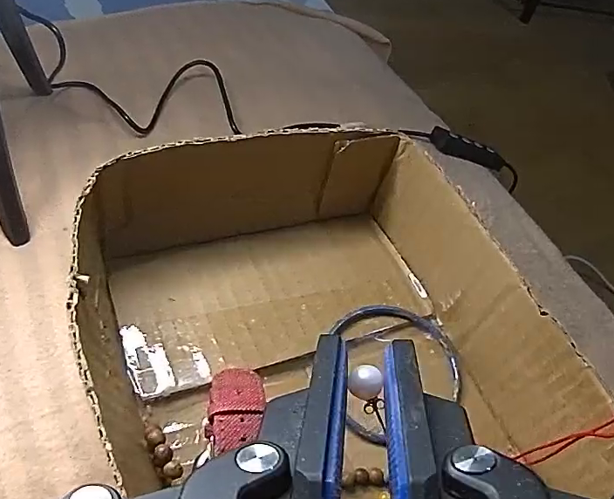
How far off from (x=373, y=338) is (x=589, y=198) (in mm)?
912

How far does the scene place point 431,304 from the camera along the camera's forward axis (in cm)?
28.0

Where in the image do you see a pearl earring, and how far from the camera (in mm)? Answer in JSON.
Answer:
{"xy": [366, 380], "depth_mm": 241}

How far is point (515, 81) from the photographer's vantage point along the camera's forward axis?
4.092 ft

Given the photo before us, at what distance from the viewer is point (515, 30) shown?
147.1cm

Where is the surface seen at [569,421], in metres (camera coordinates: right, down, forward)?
(0.114, 0.078, 0.209)

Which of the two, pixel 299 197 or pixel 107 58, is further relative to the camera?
pixel 107 58

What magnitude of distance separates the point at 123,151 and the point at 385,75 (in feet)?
0.809

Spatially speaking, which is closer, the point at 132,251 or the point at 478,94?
the point at 132,251

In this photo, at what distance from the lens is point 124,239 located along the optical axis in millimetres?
255

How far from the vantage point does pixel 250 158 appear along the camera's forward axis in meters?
0.257

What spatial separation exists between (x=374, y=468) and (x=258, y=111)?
25.7cm

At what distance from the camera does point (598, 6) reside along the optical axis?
6.238 feet

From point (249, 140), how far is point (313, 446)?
186 mm

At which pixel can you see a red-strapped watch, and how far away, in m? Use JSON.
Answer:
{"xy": [235, 406], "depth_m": 0.170}

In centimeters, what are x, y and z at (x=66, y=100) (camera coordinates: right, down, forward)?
(-17.2, -10.1, 34.3)

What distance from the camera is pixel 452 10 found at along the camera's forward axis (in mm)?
1455

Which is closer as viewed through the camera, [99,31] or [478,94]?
[99,31]

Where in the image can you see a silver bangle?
(440,339)

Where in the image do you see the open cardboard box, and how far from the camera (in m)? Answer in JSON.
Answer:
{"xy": [452, 191], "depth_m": 0.255}

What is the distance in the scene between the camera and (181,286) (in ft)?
0.850
